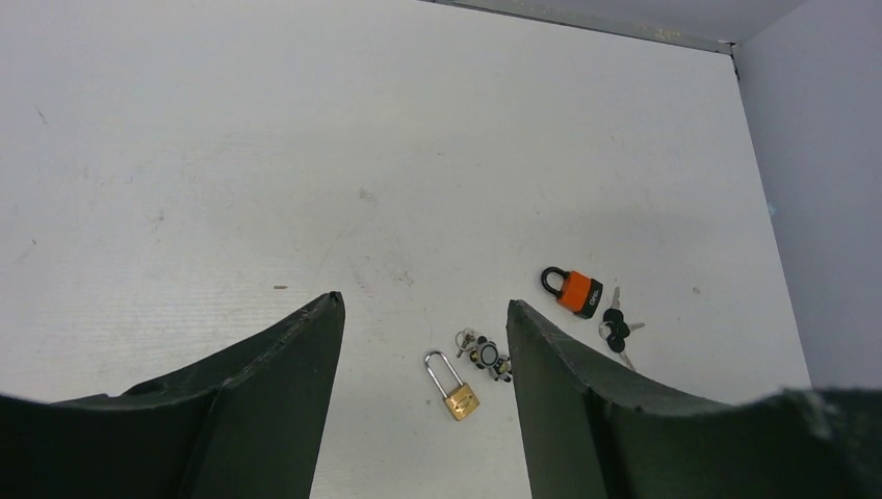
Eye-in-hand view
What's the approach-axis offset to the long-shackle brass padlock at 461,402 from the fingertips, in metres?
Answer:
0.092 m.
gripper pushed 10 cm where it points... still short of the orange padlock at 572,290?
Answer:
Yes.
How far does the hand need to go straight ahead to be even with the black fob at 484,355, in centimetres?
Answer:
13.6 cm.
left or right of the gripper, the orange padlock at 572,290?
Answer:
Right.
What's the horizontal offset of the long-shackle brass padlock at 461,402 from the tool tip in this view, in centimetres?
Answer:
Right by 2.7 cm.
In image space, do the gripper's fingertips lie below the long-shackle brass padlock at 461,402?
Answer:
No.
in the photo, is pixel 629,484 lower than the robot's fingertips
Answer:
Yes.
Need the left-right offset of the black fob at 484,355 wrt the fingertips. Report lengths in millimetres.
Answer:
Right by 51 mm.
